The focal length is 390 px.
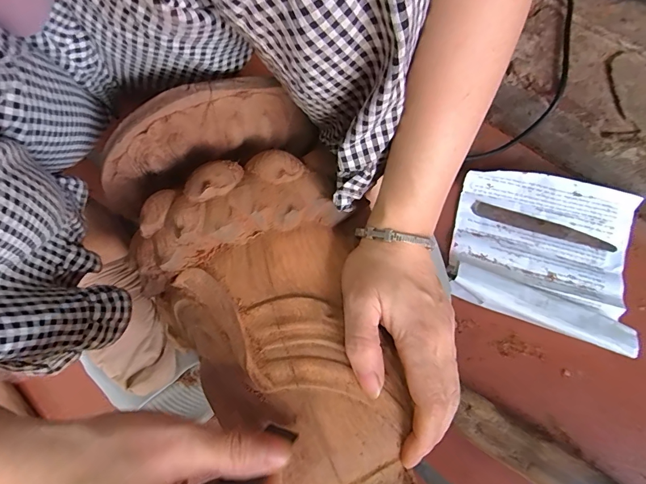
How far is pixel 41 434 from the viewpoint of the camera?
17.3cm

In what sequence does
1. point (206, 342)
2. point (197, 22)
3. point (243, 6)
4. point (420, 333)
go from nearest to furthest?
point (243, 6) < point (197, 22) < point (420, 333) < point (206, 342)

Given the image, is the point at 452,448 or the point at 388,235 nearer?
the point at 388,235

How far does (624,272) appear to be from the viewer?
1.626ft

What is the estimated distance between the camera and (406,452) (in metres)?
0.239

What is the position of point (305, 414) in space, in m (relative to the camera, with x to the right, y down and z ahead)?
(-0.010, 0.103, 0.233)

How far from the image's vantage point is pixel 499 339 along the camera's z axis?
1.523 ft

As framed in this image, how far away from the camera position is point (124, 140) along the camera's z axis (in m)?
0.287

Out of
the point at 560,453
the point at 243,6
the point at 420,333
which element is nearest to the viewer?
the point at 243,6

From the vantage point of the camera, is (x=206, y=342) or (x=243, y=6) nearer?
(x=243, y=6)

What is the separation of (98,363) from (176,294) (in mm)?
188

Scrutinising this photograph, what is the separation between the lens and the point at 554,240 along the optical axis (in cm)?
49.6

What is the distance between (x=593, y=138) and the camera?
0.464 m

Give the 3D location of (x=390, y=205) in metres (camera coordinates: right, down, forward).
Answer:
(0.045, -0.024, 0.260)

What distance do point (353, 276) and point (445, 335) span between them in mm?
70

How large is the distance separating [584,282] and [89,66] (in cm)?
57.7

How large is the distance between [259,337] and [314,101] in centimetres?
15.4

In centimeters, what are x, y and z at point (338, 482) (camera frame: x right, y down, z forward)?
(0.9, 14.0, 22.7)

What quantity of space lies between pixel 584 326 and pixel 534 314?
57 millimetres

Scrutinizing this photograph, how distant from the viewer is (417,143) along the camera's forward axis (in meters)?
0.238

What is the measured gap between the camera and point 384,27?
0.587 feet

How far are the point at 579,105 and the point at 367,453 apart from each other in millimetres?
443

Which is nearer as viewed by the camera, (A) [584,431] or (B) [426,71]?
(B) [426,71]
